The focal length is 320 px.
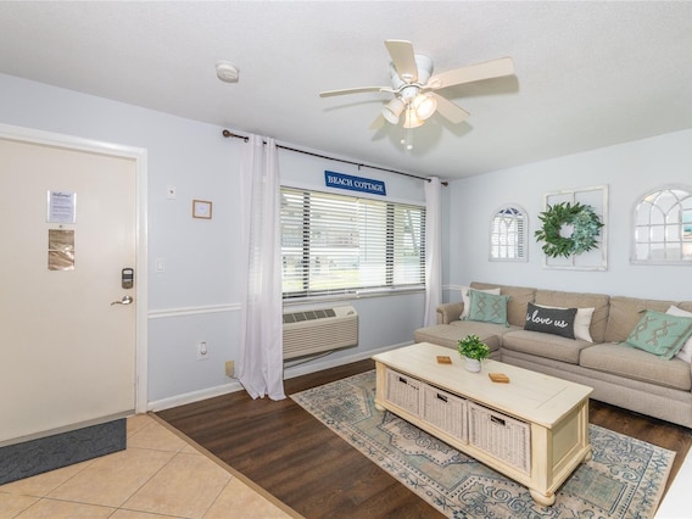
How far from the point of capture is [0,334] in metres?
2.21

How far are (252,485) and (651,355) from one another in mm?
3189

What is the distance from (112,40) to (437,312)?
3864 mm

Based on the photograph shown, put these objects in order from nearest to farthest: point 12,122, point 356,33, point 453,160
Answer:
point 356,33 < point 12,122 < point 453,160

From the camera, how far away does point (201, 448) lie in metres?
2.22

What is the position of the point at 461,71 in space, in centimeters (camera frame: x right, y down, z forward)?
(59, -97, 168)

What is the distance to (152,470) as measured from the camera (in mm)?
1989

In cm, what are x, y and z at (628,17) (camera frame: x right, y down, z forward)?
(139, -119, 162)

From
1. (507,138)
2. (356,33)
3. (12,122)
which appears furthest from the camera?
(507,138)

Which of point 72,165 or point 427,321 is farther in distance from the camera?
point 427,321

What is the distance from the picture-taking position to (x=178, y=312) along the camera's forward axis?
9.26 feet

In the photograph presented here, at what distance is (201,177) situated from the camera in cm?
293

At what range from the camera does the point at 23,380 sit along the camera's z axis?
7.48 feet

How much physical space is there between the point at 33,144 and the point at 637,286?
5412 millimetres

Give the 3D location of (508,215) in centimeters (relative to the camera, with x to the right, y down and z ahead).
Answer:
(217, -59, 435)

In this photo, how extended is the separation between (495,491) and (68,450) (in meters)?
2.74

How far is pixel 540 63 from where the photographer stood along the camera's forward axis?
2.00 meters

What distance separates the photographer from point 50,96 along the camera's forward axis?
7.56ft

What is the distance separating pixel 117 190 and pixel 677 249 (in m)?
5.02

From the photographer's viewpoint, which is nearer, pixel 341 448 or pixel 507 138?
pixel 341 448

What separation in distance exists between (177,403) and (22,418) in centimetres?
99

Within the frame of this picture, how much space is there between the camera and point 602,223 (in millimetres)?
3546

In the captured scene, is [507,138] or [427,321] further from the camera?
[427,321]
